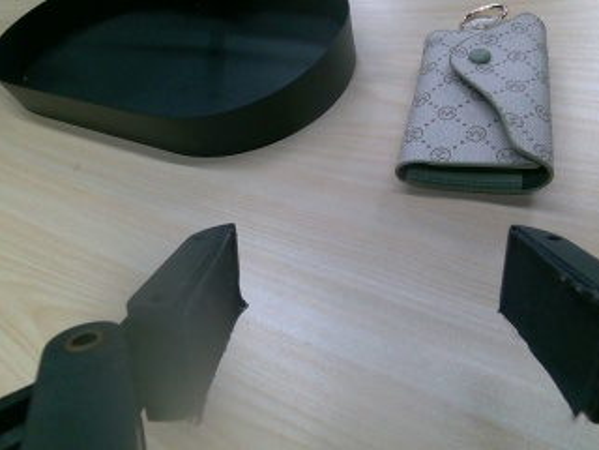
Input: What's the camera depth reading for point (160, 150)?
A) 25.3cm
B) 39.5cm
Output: A
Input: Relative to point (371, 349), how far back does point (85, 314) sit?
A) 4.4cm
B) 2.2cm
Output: A
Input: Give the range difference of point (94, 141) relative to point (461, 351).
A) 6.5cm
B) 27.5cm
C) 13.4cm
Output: C
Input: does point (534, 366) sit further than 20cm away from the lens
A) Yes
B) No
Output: B
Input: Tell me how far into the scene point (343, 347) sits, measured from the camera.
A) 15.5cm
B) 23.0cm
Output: A
